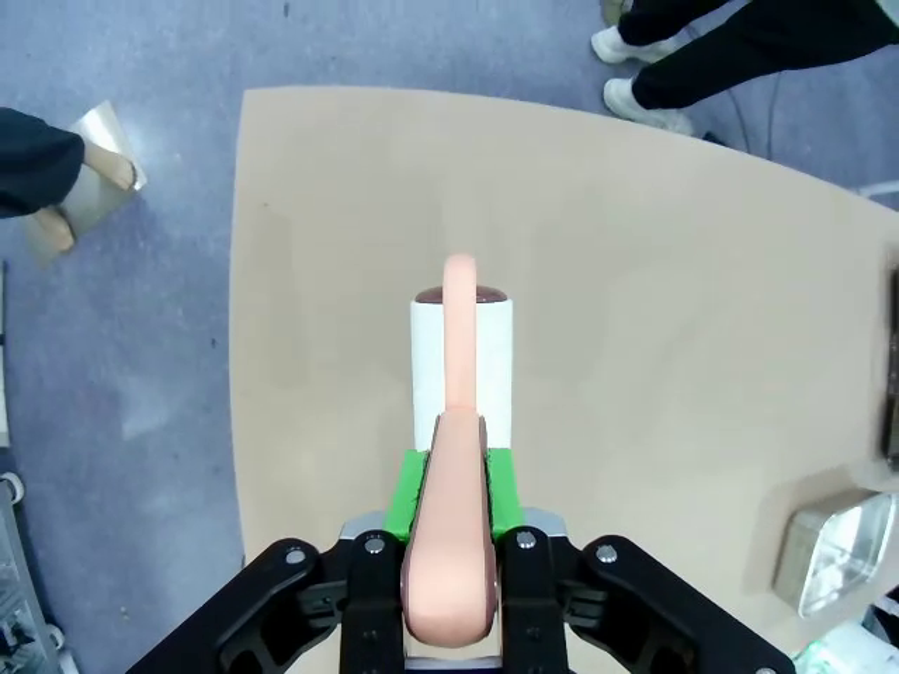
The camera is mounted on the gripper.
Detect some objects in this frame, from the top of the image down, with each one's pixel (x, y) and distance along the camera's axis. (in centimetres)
black object: [763, 37]; 70.6 cm
metal container: [836, 545]; 47.7 cm
black object: [614, 596]; 10.2 cm

